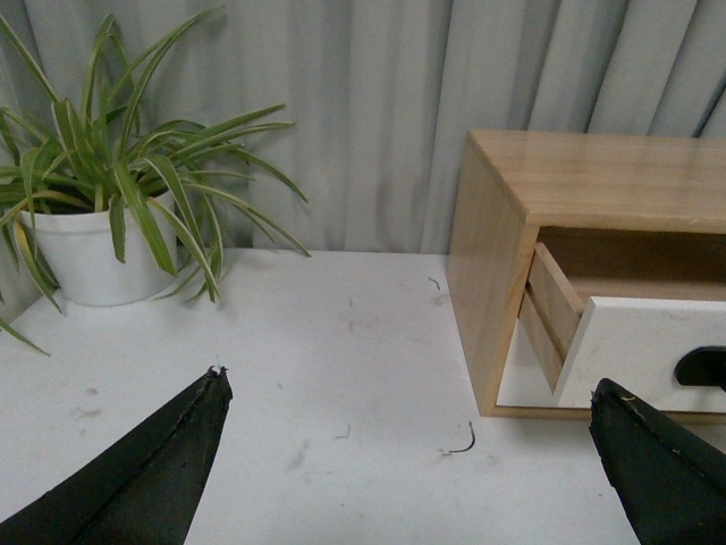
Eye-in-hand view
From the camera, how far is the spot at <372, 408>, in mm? ~440 millimetres
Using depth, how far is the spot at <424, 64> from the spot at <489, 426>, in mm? ~430 millimetres
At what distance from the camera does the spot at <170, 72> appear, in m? ~0.569 metres
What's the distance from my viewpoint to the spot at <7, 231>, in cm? ~48.6 centimetres
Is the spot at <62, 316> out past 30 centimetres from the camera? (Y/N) Y
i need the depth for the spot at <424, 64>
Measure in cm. ~56.1 centimetres
